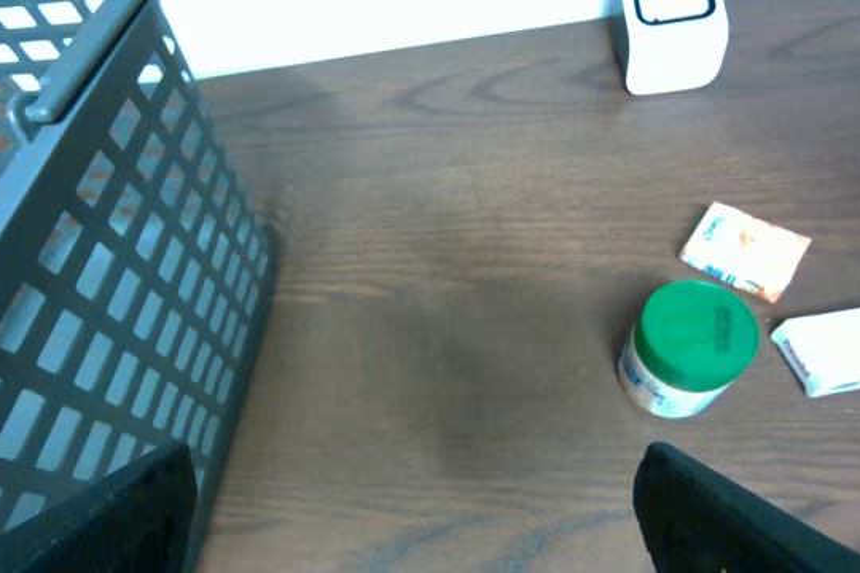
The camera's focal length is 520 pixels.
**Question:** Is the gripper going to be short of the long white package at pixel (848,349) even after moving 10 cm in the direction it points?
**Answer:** Yep.

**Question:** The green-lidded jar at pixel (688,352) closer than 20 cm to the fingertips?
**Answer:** Nope.

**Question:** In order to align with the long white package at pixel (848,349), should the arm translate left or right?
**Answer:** Right.

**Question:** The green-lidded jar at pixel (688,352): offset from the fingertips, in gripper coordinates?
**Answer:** Right by 16.3 cm; down by 9.6 cm; forward by 18.6 cm.

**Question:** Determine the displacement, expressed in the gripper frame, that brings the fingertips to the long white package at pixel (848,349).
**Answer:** Right by 29.4 cm; down by 11.7 cm; forward by 22.2 cm.

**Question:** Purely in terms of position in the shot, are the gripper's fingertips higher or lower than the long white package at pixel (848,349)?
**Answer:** Lower.

